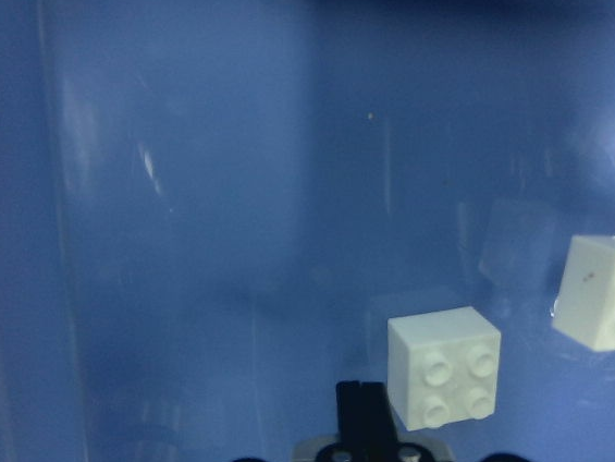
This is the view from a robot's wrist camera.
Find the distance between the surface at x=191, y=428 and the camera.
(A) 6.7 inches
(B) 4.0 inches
(A) 6.7 inches
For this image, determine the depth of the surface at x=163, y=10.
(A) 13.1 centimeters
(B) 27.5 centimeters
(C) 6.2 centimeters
(A) 13.1 centimeters
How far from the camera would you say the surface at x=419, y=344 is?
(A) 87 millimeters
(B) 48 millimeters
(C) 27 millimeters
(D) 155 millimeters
(D) 155 millimeters
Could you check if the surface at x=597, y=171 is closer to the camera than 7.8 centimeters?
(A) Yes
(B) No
(B) No
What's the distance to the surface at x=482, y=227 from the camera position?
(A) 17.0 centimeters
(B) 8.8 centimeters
(A) 17.0 centimeters
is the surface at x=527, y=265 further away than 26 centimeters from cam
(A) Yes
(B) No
(B) No
